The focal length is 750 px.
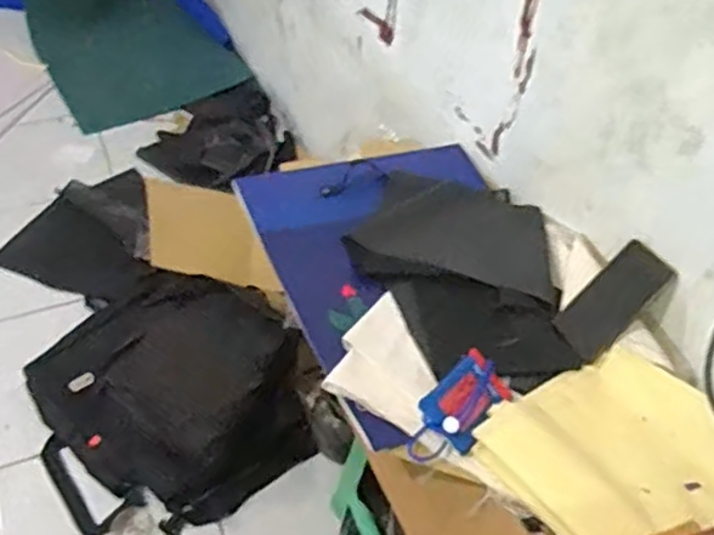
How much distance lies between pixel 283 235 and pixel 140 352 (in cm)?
65.5

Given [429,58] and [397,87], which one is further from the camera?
[397,87]

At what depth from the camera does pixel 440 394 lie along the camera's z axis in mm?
881

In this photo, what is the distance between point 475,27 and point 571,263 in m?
0.430

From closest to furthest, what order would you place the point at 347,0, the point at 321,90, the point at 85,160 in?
1. the point at 347,0
2. the point at 321,90
3. the point at 85,160

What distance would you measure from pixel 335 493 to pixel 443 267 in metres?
0.571

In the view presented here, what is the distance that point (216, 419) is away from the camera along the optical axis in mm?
1569

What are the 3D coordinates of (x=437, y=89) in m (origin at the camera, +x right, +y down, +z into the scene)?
(0.149, -0.329, 1.382)

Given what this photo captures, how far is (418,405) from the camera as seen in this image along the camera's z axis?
0.875 metres

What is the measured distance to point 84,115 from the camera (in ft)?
7.846

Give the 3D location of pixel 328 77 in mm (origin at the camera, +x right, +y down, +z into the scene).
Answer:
(-71, -475, 1856)

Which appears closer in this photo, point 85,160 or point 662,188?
point 662,188

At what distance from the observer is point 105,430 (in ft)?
5.058

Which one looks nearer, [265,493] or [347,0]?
[265,493]

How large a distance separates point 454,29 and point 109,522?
1107 millimetres

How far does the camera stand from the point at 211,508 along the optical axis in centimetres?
146.8

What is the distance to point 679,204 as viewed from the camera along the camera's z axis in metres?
0.921

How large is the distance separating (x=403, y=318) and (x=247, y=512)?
667mm

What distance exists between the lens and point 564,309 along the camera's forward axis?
103.0cm

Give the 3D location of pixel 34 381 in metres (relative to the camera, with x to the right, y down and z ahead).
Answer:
(-0.700, 0.248, 1.606)

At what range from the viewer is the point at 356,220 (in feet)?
3.779

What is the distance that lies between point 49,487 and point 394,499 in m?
0.865

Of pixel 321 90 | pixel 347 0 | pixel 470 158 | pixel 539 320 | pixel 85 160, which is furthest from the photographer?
pixel 85 160
